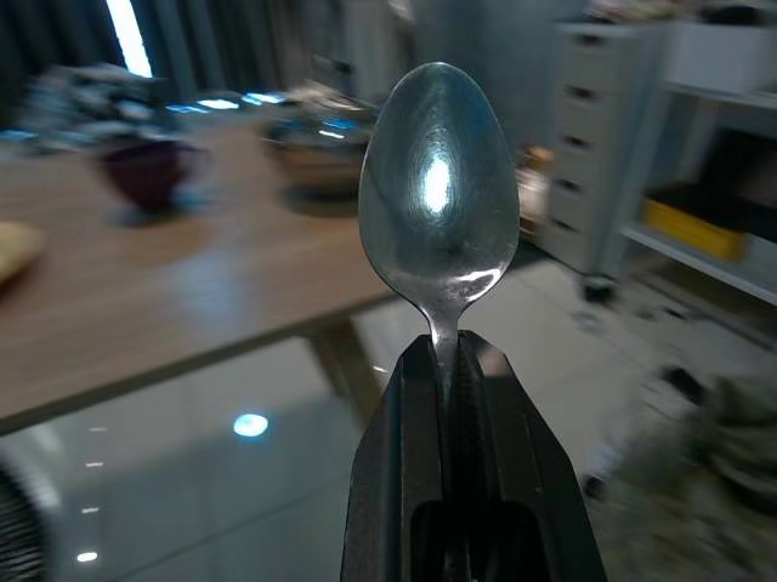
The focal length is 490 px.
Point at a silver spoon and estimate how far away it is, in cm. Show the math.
Location: (438, 193)
Edge pixels: (361, 234), (517, 234)
Size in the image = 517 - 361 = 156 px
Real size: about 4.0 cm
Distance = focal length * real size / size in the image = 490 * 4.0 / 156 = 12.6 cm
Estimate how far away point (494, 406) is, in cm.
7.7
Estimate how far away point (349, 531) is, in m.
0.066
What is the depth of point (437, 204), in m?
0.124
